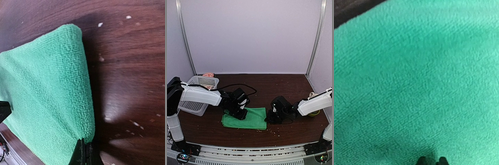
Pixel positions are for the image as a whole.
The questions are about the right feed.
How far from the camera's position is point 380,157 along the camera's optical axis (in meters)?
0.098

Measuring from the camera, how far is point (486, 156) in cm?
10.8

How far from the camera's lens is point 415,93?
0.096 meters

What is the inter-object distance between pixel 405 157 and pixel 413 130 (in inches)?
0.74

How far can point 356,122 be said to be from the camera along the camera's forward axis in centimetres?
9.4

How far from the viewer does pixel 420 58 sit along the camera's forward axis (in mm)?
94

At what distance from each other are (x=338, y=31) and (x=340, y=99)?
37mm

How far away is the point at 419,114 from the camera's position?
0.322ft

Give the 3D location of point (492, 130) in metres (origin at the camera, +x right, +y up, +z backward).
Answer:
(0.049, -0.032, -0.106)

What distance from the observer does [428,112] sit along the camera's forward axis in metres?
0.099

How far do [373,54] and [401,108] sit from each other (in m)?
0.033

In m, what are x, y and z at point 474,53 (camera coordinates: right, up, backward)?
(0.033, 0.017, -0.097)

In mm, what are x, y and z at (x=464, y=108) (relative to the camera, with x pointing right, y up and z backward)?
(28, -15, -101)

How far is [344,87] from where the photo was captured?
91 millimetres

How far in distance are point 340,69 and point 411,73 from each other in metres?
0.039

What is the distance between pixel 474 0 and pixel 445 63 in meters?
0.042

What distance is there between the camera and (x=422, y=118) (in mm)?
98

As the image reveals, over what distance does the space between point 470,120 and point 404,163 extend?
48mm
